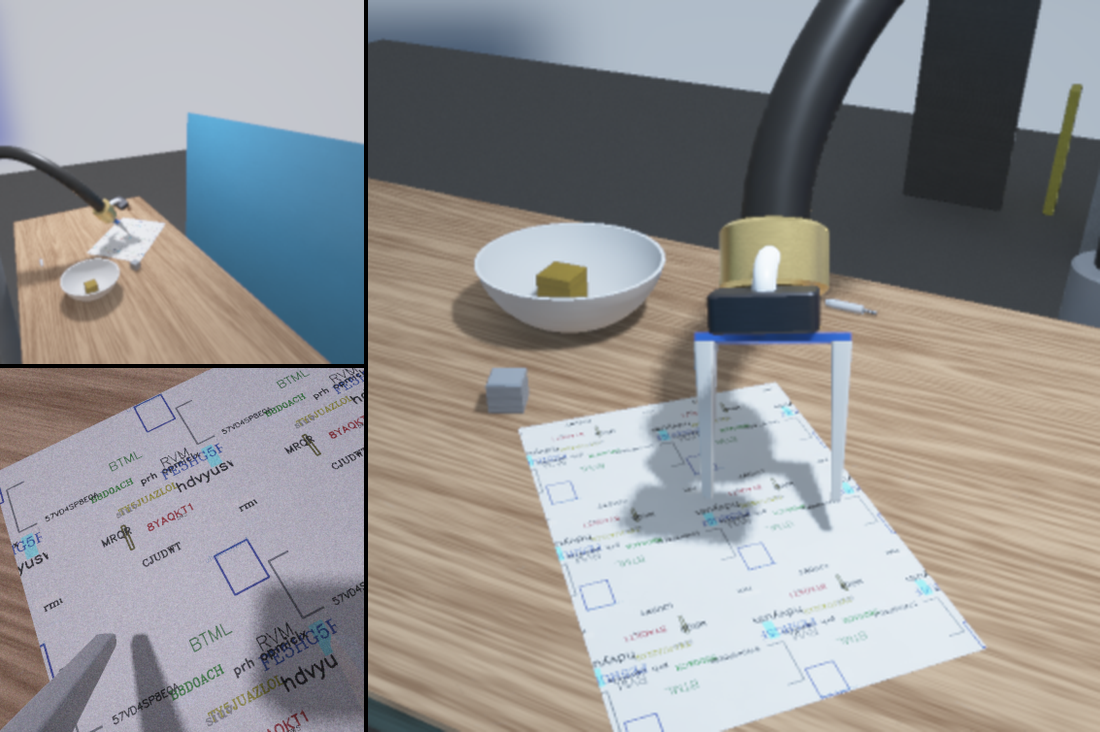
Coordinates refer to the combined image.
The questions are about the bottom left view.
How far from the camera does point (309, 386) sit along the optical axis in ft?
0.538

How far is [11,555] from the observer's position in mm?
166

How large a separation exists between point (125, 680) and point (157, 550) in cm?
5.7

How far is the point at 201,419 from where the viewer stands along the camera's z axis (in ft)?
0.560

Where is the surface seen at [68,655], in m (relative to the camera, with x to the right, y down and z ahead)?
(-0.048, 0.045, 0.142)

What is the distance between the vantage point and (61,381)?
0.201m

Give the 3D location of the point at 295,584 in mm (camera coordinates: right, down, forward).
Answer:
(49, 15, 131)

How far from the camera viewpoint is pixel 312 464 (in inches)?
5.84

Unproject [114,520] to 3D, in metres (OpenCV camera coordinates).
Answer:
(-0.032, -0.014, 0.160)

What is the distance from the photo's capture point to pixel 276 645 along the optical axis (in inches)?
4.92

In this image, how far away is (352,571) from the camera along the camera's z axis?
0.128 metres

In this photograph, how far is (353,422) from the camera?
0.151 meters

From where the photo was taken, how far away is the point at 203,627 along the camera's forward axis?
0.134m

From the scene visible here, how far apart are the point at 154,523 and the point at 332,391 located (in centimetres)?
11.6
